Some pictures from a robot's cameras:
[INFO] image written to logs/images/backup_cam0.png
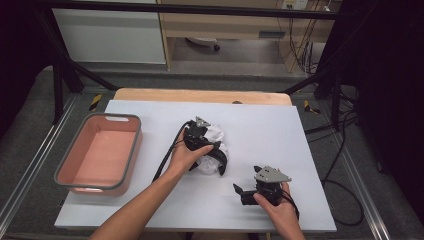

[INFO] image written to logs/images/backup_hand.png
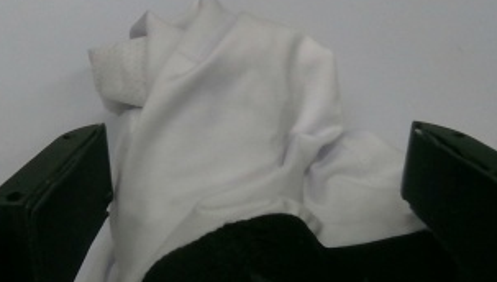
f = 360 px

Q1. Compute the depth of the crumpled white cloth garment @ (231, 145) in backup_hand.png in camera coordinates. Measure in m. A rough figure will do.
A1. 0.09 meters

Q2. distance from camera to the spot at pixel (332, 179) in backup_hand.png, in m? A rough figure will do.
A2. 0.12 meters

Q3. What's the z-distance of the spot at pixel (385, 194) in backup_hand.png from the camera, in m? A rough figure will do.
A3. 0.11 meters

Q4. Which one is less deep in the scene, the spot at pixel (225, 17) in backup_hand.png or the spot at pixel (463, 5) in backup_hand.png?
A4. The spot at pixel (225, 17) in backup_hand.png

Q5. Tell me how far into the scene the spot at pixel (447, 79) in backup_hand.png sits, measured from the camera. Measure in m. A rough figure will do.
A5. 0.19 meters

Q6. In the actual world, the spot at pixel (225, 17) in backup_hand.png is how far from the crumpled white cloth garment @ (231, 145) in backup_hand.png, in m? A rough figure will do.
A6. 0.05 meters

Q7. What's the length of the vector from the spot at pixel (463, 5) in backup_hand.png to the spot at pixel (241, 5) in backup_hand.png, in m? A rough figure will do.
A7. 0.14 meters

